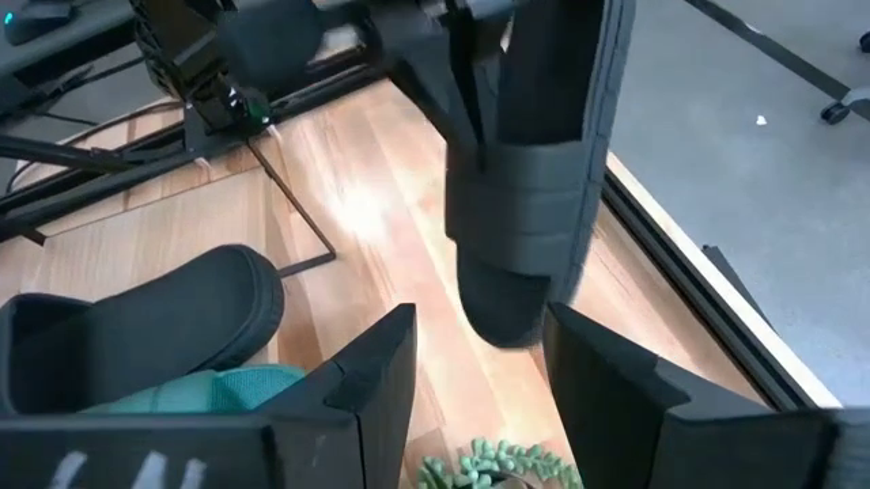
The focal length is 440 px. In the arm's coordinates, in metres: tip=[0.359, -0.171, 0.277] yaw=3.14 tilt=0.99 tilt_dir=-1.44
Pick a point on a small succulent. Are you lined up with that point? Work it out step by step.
Small succulent: pixel (503, 459)
Where the gripper would land if lowered straight down: (529, 480)
Error right in the picture: about -0.017 m
Error up in the picture: about 0.013 m
Picture right, in the arm's axes = (cos(yaw), sin(yaw)) = (cos(3.14), sin(3.14)) = (-1.000, 0.002)
Picture up, in the arm's axes = (-sin(yaw), cos(yaw)) = (-0.002, -1.000)
Move = error right * picture right + error up * picture up = -0.017 * (-1.000, 0.002) + 0.013 * (-0.002, -1.000) = (0.017, -0.013) m
Goal = tip + move = (0.359, -0.171) + (0.017, -0.013) = (0.376, -0.184) m
Distance to move = sqrt(0.017^2 + (-0.013)^2) = 0.021 m
Lined up (within 0.02 m)? 0.021 >= 0.02, so no
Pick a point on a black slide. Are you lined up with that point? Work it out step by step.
Black slide: pixel (89, 352)
Where the gripper would land if lowered straight down: (529, 480)
Error right in the picture: about -0.253 m
Error up in the picture: about 0.053 m
Picture right, in the arm's axes = (cos(yaw), sin(yaw)) = (cos(3.14), sin(3.14)) = (-1.000, 0.002)
Picture up, in the arm's axes = (-sin(yaw), cos(yaw)) = (-0.002, -1.000)
Move = error right * picture right + error up * picture up = -0.253 * (-1.000, 0.002) + 0.053 * (-0.002, -1.000) = (0.253, -0.054) m
Goal = tip + move = (0.359, -0.171) + (0.253, -0.054) = (0.612, -0.225) m
Distance to move = sqrt(0.253^2 + (-0.054)^2) = 0.259 m
Lined up (within 0.02 m)? 0.259 >= 0.02, so no
